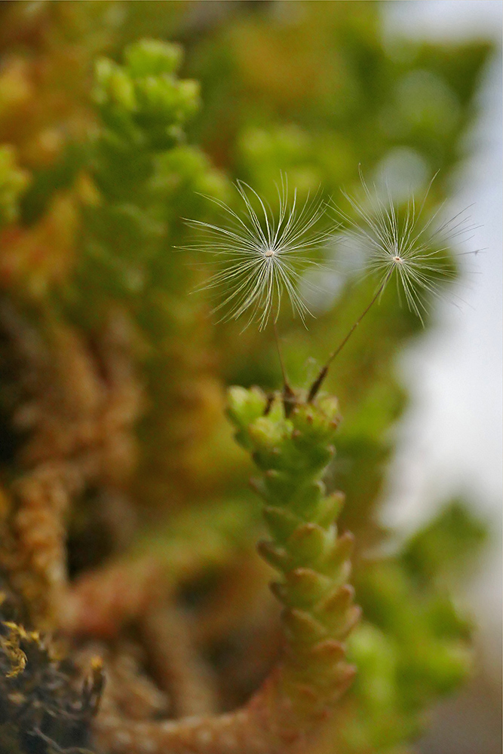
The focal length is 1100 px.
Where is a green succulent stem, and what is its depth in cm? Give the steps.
Location: (302, 544)
Edges: (280, 396), (325, 713)
Apparent span = √((325 − 280)² + (713 − 396)²) = 320 px
Real span ≈ 1.8 cm
Depth = focal length × real span / apparent span = 1100 × 1.8 / 320 = 6.2 cm
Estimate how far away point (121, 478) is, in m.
0.084
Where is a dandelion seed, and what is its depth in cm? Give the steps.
Location: (400, 252)
Edges: (310, 399), (434, 177)
Apparent span = √((434 − 310)² + (399 − 177)²) = 254 px
Real span ≈ 1.5 cm
Depth = focal length × real span / apparent span = 1100 × 1.5 / 254 = 6.5 cm
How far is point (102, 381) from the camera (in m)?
0.082
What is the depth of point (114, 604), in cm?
7.5
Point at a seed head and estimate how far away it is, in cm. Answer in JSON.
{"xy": [262, 252], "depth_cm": 6.3}
